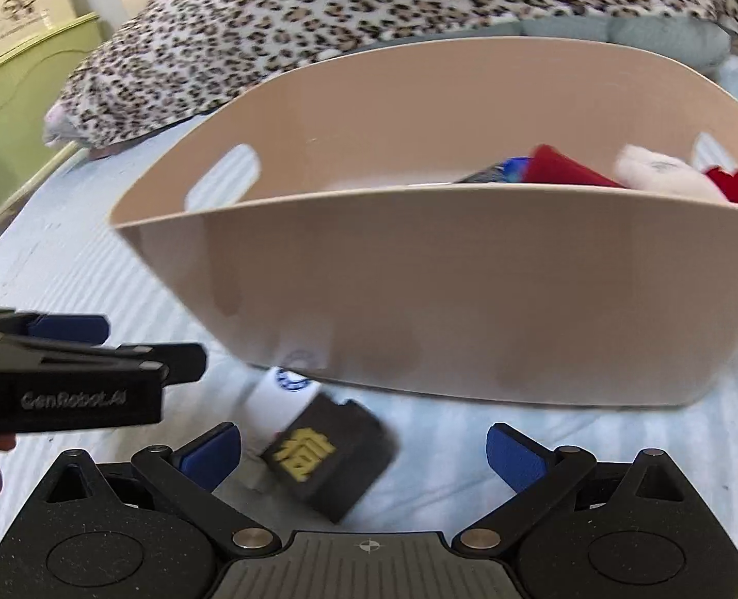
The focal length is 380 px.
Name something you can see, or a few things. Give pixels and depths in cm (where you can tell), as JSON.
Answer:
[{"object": "yellow sign", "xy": [304, 452], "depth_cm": 13.7}, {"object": "beige plastic tub", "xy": [449, 296], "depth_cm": 10.7}, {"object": "green cabinet", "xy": [5, 105]}]

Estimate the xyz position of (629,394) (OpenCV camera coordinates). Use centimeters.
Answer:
(10.6, 3.6, 12.7)

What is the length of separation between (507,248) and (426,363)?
68mm

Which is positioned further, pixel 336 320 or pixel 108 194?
pixel 108 194

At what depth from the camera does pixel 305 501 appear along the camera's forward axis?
0.124 metres

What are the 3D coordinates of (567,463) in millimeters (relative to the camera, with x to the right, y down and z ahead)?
(48, 38, 77)

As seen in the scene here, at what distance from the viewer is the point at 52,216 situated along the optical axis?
55.0cm

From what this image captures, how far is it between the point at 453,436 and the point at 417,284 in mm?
83

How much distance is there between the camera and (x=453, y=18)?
425mm

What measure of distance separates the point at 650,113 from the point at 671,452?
0.204m

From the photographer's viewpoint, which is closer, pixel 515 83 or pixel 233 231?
pixel 233 231

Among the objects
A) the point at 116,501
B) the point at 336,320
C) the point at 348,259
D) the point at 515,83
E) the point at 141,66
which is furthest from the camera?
the point at 141,66

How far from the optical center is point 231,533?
0.179 feet

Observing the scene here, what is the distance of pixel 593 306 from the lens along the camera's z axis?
94mm

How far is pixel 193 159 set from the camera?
208 mm

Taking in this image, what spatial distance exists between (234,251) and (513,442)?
10.5 centimetres

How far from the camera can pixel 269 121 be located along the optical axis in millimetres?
261

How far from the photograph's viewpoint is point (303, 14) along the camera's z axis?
1.484 feet
